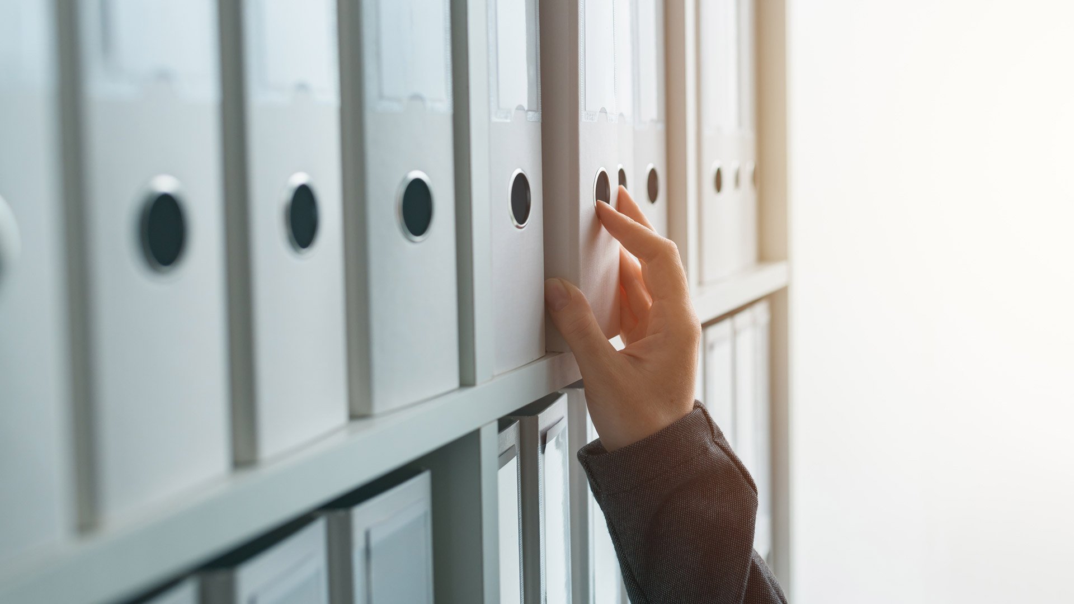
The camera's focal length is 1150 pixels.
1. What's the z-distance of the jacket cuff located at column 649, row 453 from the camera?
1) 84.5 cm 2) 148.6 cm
1) 84.5 cm
